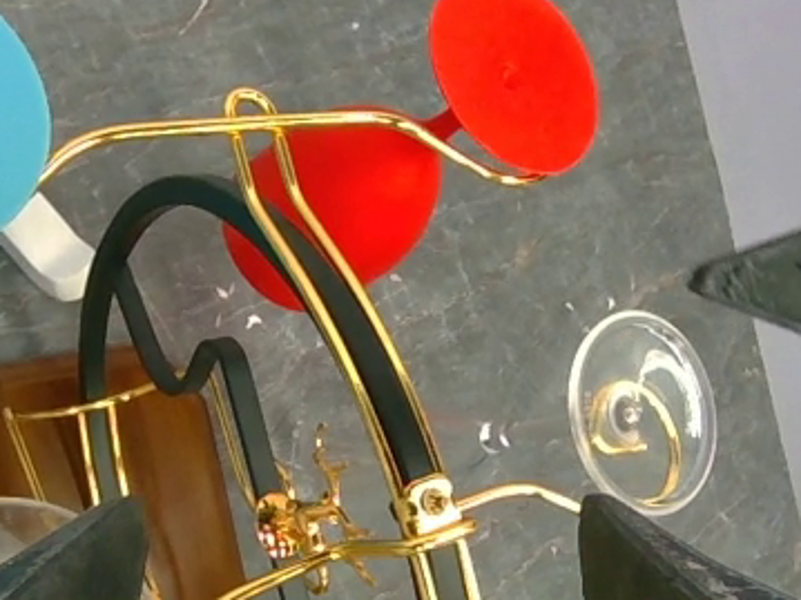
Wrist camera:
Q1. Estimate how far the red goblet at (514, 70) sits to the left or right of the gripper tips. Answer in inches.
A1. right 2in

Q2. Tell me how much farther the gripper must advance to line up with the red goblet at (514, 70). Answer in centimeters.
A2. 20cm

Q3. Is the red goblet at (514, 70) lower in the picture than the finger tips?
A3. no

